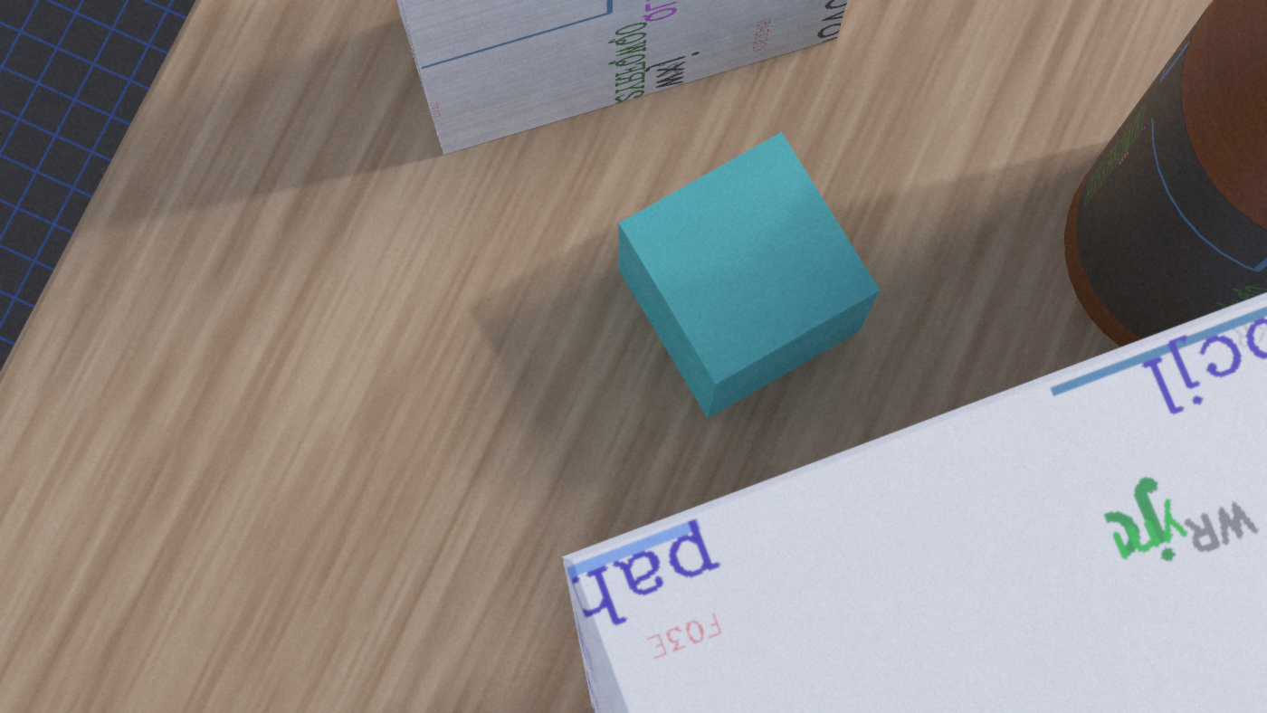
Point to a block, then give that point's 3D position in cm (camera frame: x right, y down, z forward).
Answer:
(745, 274), at (2.5, -1.8, 49.6)

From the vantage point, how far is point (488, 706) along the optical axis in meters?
0.52

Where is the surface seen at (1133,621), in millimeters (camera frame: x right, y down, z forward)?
(51, 27, 225)

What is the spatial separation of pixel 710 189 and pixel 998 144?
0.09m

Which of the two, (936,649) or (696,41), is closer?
(936,649)

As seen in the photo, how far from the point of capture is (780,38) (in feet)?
1.76

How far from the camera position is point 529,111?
1.749ft

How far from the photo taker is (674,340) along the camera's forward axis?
0.51 meters

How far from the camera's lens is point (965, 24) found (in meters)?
0.55

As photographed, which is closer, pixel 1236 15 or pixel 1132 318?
pixel 1236 15

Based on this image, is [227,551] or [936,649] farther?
[227,551]

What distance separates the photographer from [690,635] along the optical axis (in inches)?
8.84

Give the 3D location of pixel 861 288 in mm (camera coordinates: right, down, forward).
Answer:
(51, -15, 495)

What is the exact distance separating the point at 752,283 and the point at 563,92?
0.07m

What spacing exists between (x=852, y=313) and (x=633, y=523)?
0.242 ft

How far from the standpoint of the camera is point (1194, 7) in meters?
0.56

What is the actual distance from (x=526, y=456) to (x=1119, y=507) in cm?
31.2

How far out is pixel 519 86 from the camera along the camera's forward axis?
513 millimetres
